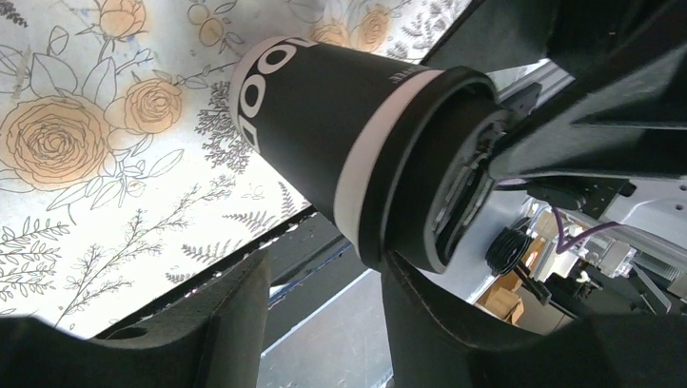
### depth from camera for the surface at column 179, row 332
A rough figure will do.
The depth is 7 cm.

### Can you estimate how far the surface at column 329, row 36 is from the surface at column 179, row 332? A rough figure will do.
About 21 cm.

### Is the surface at column 197, row 33 at a shallower depth than the surface at column 128, row 253? True or false?
true

### Tell me the distance from the viewpoint to the surface at column 439, row 191. A rough figure will do.
About 14 cm.

### camera-to-surface at column 69, row 258 minus camera-to-surface at column 659, row 84? A rough figure will do.
About 4 cm.

